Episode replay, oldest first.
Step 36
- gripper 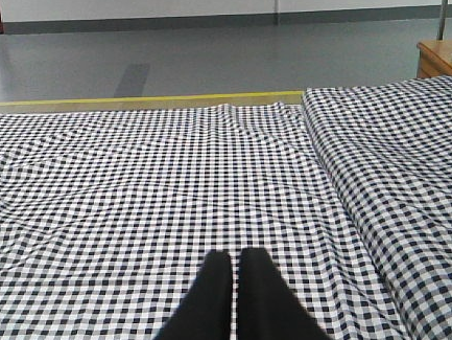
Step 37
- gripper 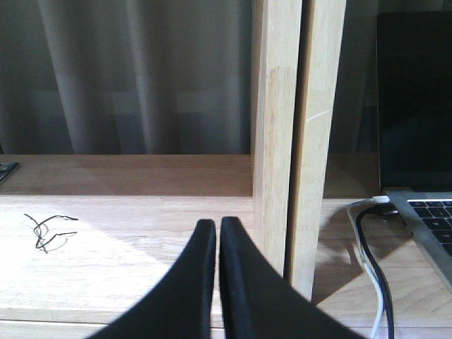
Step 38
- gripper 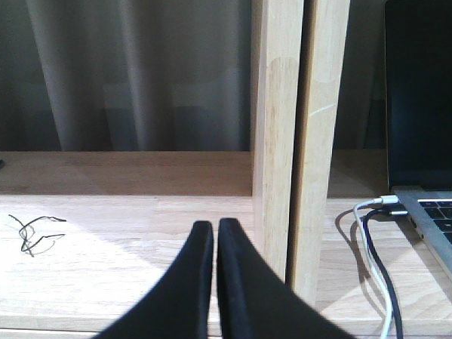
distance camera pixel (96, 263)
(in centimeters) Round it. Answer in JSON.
{"result_cm": 36}

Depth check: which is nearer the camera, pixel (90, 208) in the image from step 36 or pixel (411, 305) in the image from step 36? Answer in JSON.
{"result": "pixel (411, 305) in the image from step 36"}

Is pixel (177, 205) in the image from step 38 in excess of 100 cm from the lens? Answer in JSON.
{"result": false}

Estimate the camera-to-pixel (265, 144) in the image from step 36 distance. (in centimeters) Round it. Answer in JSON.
{"result_cm": 125}

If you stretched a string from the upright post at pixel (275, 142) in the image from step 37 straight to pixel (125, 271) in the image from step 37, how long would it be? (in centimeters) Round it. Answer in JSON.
{"result_cm": 21}

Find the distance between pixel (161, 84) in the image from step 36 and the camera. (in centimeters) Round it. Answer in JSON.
{"result_cm": 341}

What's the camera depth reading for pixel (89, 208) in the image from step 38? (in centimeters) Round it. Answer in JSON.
{"result_cm": 44}

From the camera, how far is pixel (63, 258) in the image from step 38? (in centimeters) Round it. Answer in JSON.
{"result_cm": 37}

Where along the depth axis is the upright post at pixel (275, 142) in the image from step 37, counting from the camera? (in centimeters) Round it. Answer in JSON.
{"result_cm": 22}

